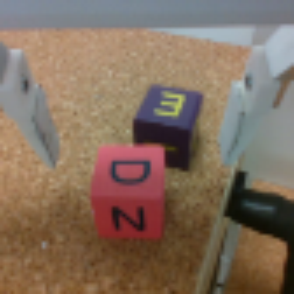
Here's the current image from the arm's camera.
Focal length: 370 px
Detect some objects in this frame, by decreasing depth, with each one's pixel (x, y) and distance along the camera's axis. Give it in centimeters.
1. thin wooden board: [92, 82], 29.7 cm
2. black cylindrical object: [271, 215], 27.6 cm
3. purple letter cube: [166, 117], 20.9 cm
4. red letter cube: [127, 183], 17.5 cm

